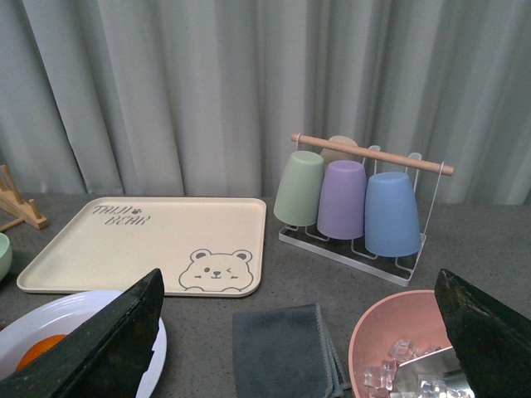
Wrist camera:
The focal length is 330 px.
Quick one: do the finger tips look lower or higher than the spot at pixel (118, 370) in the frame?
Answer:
In the frame, the finger tips appear higher than the spot at pixel (118, 370).
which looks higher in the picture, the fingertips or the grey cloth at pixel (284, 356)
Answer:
In the picture, the fingertips appear higher than the grey cloth at pixel (284, 356).
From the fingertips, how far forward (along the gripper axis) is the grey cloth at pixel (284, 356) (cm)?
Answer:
Roughly 17.1cm ahead of the tips.
